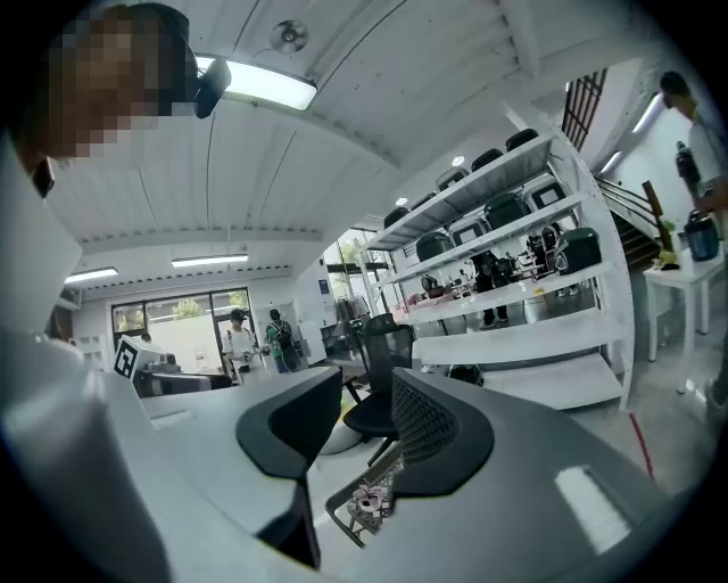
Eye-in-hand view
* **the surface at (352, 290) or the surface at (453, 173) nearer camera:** surface at (453, 173)
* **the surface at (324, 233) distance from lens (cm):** 326
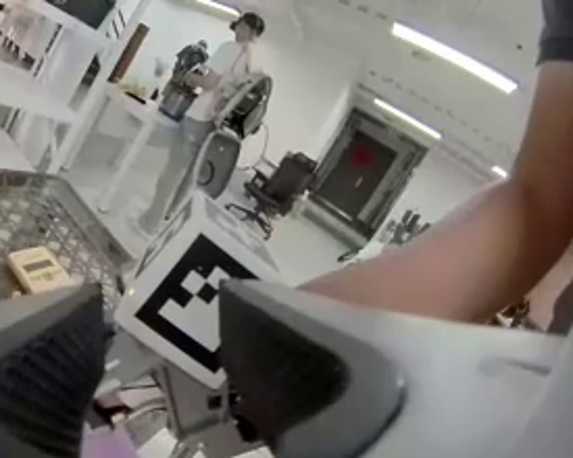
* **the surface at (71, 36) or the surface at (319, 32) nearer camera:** surface at (71, 36)
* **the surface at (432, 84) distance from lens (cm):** 440
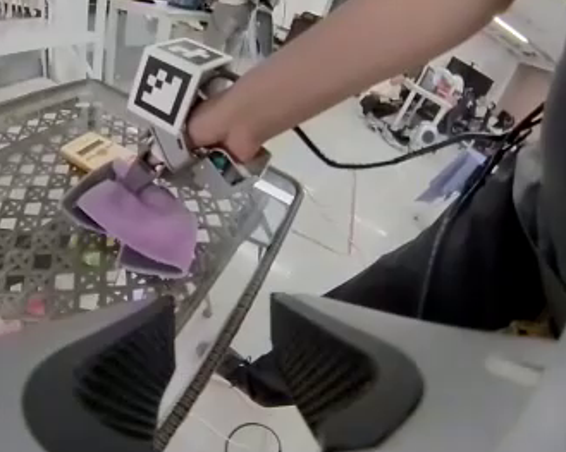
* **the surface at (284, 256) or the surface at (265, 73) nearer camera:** surface at (265, 73)
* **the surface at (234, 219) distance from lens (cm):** 40
